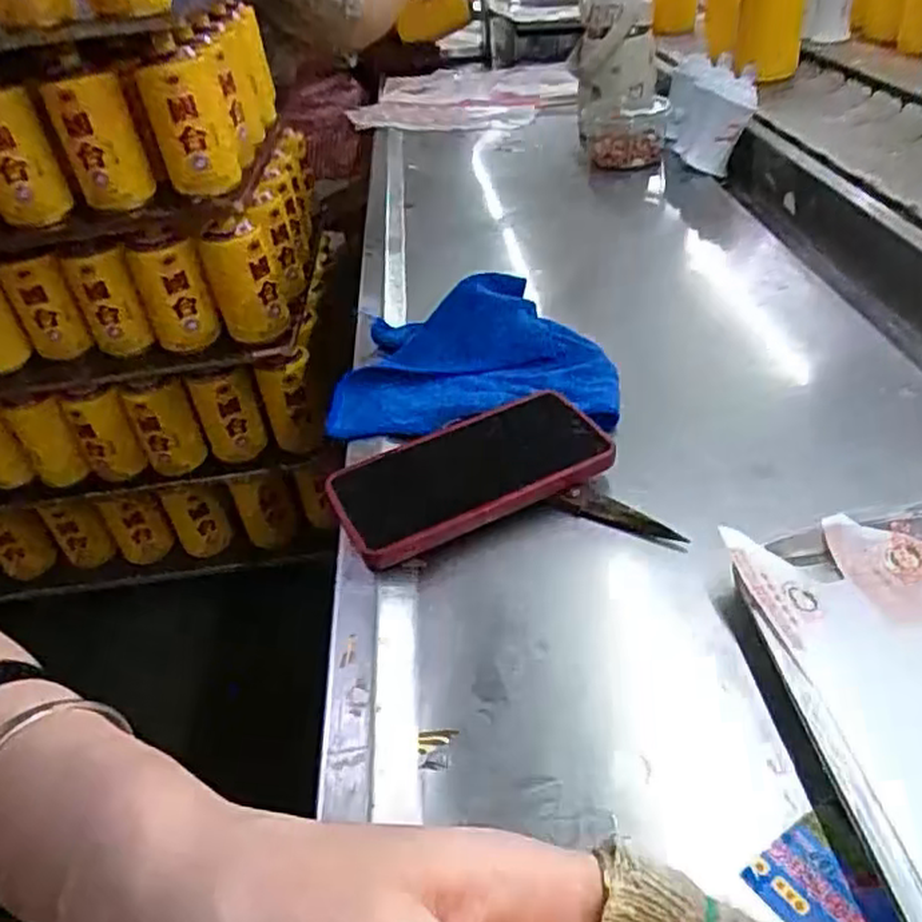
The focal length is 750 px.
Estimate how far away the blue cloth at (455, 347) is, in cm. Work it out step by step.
Edges: (334, 391), (620, 379)
Physical size across the line of sight: about 21.4 cm
Apparent size = sqrt((620 - 334)^2 + (391 - 379)^2) = 286 px
Distance = focal length * physical size / apparent size = 750 * 21.4 / 286 = 56.1 cm
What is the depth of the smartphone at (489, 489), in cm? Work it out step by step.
Edges: (344, 531), (593, 422)
Physical size across the line of sight: about 16.7 cm
Apparent size = sqrt((593 - 344)^2 + (531 - 422)^2) = 272 px
Distance = focal length * physical size / apparent size = 750 * 16.7 / 272 = 46.0 cm
